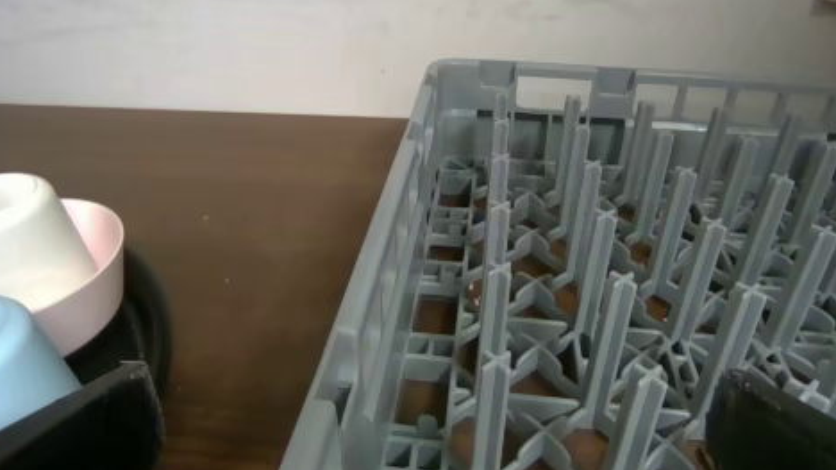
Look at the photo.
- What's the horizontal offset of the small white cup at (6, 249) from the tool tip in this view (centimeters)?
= left: 21.5
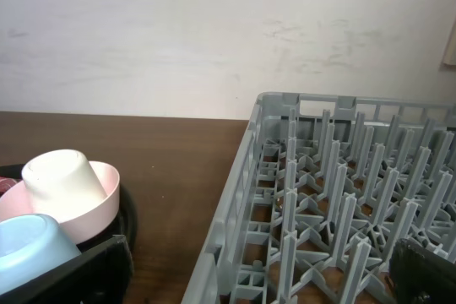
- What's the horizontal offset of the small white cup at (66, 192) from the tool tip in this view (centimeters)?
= left: 21.3
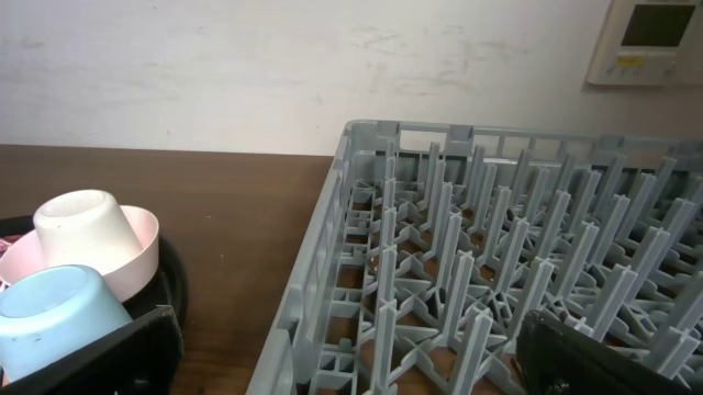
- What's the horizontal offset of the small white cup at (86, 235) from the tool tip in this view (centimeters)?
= left: 21.5
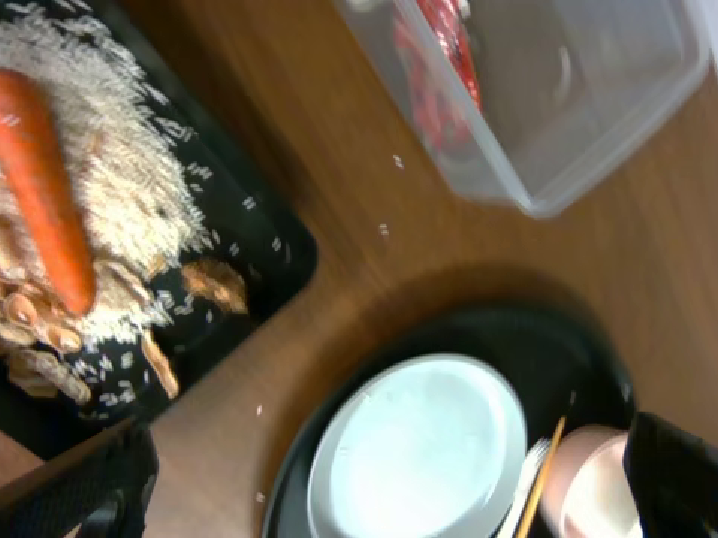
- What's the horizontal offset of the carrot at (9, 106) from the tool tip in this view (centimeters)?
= left: 18.8
